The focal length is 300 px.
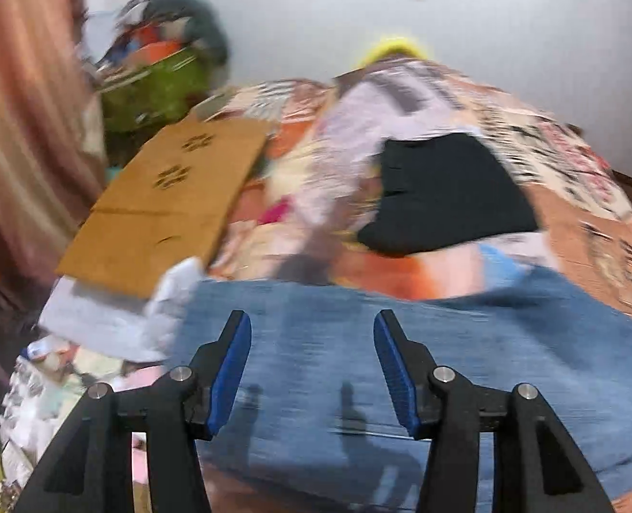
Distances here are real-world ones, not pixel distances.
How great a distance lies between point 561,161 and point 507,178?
0.27 m

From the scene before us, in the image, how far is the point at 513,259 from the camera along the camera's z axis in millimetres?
273

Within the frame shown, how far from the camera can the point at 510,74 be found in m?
1.09

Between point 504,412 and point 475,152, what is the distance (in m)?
0.47

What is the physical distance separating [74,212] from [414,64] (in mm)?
1501

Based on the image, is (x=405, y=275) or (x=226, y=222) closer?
(x=405, y=275)

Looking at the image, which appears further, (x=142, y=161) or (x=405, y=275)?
(x=142, y=161)

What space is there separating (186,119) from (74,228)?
2.629 feet

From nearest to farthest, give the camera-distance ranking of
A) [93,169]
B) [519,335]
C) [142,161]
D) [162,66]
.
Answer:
[519,335] < [142,161] < [162,66] < [93,169]

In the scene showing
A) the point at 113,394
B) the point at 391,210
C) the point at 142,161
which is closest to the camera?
the point at 113,394

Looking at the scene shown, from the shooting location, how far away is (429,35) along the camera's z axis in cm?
105.4

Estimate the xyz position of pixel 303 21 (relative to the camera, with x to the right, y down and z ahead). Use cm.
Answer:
(-6.0, -114.7, 110.7)

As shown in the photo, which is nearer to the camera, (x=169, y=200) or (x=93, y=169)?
(x=169, y=200)

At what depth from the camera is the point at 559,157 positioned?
0.45 metres

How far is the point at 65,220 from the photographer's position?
0.99m

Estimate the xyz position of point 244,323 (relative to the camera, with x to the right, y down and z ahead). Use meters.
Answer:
(-0.027, 0.025, 0.107)

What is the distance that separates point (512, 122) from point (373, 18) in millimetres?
988

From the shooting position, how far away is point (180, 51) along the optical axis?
1.06 metres

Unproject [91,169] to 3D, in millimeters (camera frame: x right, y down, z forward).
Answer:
(-1115, -421, 1105)

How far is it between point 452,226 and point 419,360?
308mm

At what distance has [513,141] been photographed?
1.632ft

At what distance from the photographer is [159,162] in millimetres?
584

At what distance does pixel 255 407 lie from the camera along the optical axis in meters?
0.18
